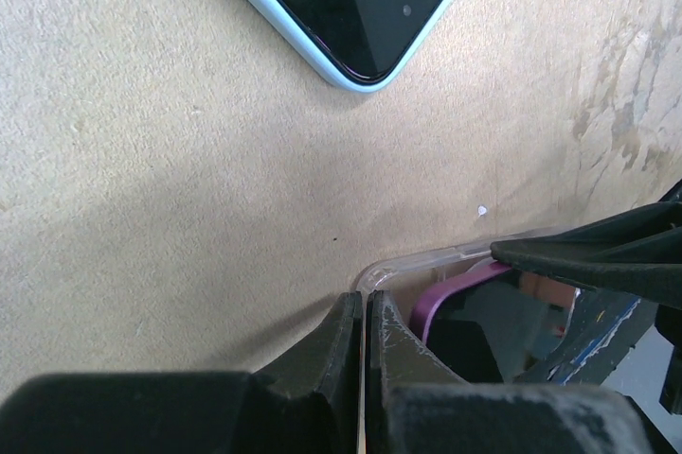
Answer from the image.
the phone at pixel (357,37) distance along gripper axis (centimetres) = 3.5
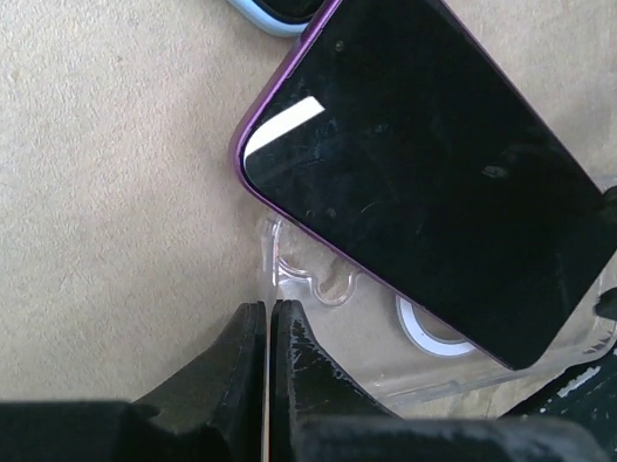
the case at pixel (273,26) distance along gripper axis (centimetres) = 4.8
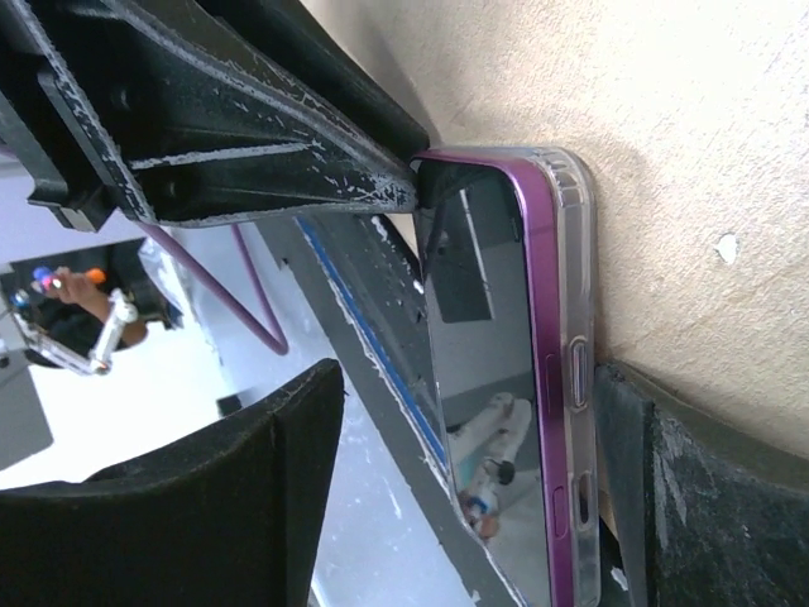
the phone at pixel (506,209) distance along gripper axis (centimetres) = 1.6
